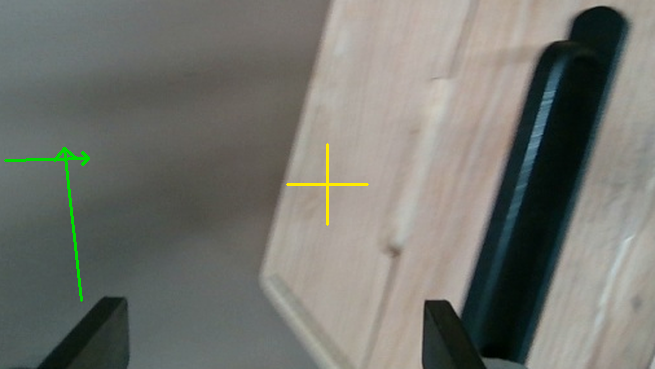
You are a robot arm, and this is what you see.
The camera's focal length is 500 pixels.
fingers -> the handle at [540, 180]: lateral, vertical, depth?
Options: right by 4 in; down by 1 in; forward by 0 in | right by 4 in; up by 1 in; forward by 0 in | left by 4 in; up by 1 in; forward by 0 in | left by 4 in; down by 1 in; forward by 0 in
right by 4 in; up by 1 in; forward by 0 in

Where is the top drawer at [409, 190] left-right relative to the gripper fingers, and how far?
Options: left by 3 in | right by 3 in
right by 3 in

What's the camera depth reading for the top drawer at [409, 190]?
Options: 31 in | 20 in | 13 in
13 in

